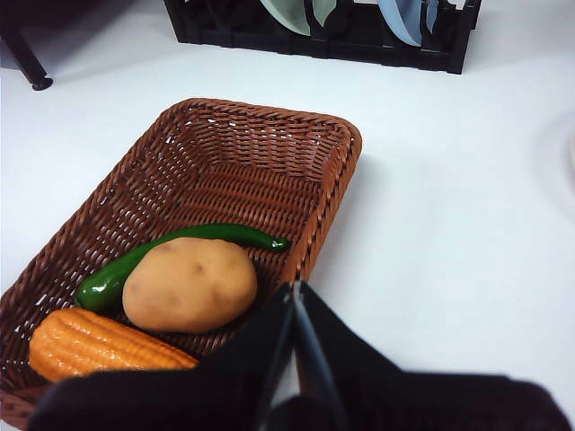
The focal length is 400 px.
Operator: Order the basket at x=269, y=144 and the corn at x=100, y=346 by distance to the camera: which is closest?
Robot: The corn
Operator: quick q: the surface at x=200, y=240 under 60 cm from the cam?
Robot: Yes
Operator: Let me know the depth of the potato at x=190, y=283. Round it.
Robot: 26 cm
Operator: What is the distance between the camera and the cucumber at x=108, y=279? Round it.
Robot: 29 cm
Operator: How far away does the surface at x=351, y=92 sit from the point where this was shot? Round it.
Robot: 48 cm
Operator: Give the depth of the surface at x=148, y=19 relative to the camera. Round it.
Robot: 65 cm
